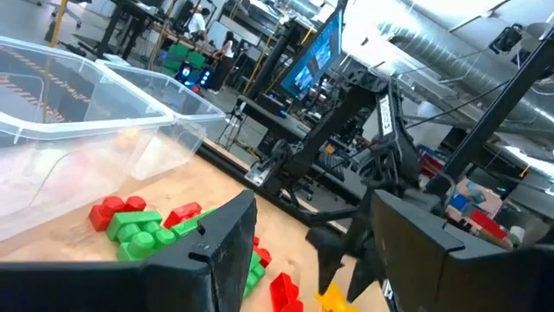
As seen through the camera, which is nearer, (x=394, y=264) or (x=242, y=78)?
(x=394, y=264)

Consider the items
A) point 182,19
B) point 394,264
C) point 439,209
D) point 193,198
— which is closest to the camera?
point 394,264

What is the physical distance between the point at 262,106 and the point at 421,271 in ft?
4.088

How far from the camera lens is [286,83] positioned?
1.291 m

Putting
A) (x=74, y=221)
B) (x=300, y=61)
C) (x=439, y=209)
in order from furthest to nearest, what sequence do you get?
(x=300, y=61), (x=439, y=209), (x=74, y=221)

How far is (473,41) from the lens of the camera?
12.485ft

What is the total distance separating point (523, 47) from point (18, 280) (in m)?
4.367

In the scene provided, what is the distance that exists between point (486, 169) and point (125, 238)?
5872 mm

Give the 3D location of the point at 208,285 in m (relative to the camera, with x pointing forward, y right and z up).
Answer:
(0.058, -0.015, -0.026)

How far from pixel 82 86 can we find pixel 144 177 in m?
0.184

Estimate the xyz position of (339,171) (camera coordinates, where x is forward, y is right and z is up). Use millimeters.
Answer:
(1256, 270, -55)

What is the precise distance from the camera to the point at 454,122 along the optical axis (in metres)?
4.623

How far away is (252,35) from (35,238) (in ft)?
16.656

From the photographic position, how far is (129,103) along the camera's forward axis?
43.7 centimetres

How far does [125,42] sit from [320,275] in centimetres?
411.9

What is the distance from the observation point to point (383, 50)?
16.071 feet

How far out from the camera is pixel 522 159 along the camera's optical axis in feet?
15.091

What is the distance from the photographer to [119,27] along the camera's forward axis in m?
3.552

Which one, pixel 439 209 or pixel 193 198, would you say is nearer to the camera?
pixel 439 209

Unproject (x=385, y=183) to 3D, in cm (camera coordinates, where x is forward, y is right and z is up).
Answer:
(44.3, 16.8, -3.9)

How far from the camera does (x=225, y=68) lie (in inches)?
170.16

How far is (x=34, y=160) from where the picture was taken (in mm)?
242

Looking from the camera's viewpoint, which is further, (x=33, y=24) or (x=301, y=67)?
(x=33, y=24)
